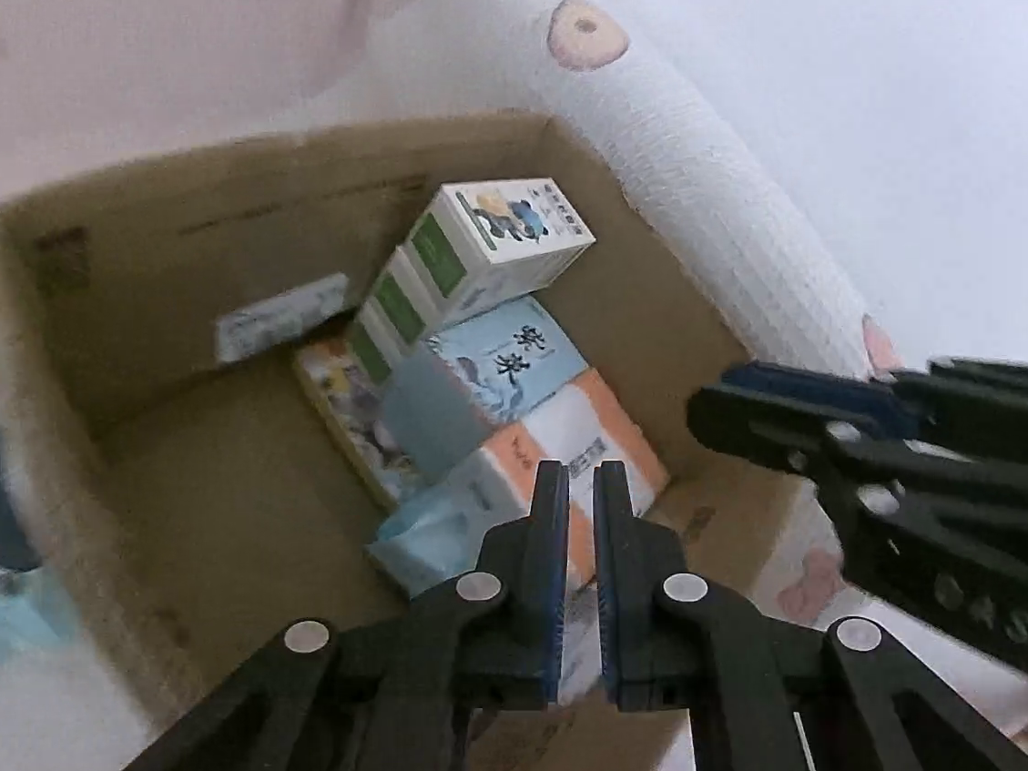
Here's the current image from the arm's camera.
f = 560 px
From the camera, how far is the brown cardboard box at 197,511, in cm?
About 23.4 cm from the camera.
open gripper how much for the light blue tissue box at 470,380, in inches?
2.3 in, roughly.
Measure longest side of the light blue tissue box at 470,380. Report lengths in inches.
I make the light blue tissue box at 470,380 about 4.5 in.
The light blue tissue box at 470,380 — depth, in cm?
I'd estimate 27.3 cm.
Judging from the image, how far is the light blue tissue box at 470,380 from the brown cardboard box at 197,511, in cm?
17.0 cm
